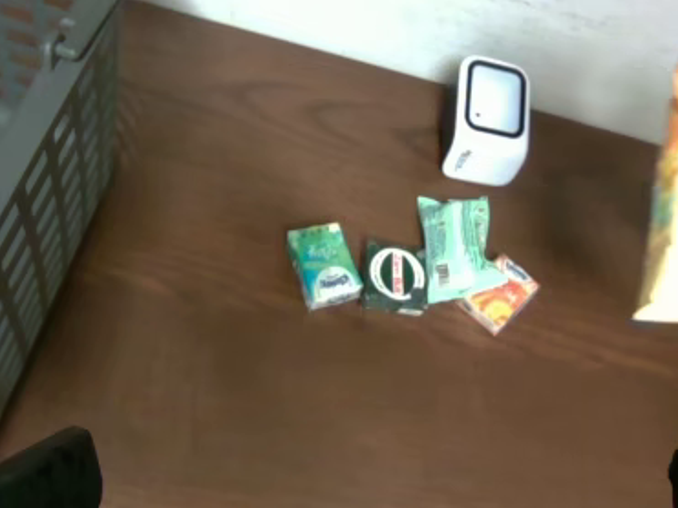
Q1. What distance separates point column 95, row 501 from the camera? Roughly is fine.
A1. about 0.10 meters

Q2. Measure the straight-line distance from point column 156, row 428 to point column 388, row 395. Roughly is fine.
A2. about 0.20 meters

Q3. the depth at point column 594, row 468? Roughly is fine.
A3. about 0.55 meters

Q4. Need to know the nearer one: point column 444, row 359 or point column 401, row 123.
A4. point column 444, row 359

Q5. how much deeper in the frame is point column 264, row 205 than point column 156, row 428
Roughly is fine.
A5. about 0.12 meters

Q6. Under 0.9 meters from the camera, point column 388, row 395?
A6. yes

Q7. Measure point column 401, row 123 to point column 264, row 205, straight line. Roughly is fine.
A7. about 0.21 meters

